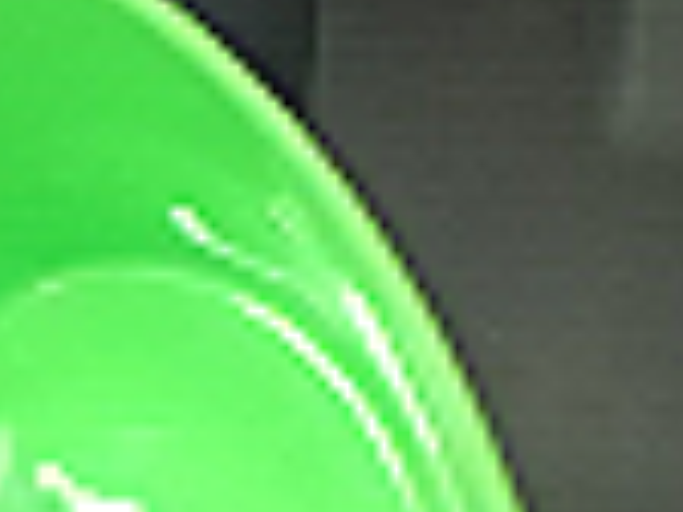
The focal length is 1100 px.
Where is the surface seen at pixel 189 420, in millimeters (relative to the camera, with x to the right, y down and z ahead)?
(-24, 26, 171)

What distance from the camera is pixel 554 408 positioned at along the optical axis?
0.415 meters

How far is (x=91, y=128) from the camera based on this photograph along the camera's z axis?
0.520 feet

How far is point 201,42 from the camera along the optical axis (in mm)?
134

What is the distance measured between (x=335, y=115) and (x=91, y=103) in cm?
33.0

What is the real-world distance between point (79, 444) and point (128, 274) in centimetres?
2.9

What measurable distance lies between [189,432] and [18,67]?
0.060m

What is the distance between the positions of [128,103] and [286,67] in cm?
38.1

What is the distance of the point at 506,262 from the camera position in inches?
17.28

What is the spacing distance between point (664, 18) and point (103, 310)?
32.7 centimetres

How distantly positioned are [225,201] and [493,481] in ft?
0.200

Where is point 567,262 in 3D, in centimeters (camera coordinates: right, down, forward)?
(8.8, 0.3, 43.2)

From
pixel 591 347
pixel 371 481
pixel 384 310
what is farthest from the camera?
pixel 591 347

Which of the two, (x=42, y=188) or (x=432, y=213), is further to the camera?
(x=432, y=213)

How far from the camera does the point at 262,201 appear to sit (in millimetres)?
148

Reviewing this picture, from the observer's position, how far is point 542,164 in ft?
1.464

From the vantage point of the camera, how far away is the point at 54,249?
0.178m

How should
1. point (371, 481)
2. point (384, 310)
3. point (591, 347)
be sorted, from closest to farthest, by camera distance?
1. point (384, 310)
2. point (371, 481)
3. point (591, 347)

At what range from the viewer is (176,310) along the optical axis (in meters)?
0.173

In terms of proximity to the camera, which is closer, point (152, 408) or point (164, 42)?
point (164, 42)

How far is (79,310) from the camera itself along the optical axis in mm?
180

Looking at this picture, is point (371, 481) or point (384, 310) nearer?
point (384, 310)

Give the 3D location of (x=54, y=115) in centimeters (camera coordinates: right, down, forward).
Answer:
(-4.1, -2.0, 15.9)
